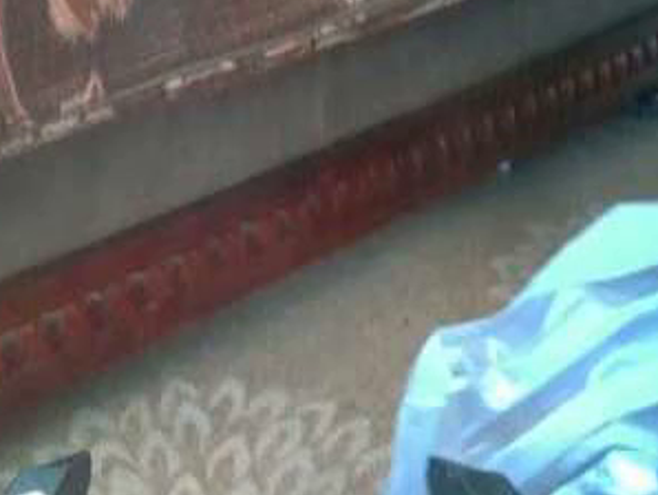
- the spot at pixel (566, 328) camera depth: 23.6 cm
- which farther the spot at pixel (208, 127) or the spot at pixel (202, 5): the spot at pixel (208, 127)
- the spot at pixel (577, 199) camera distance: 104.5 cm
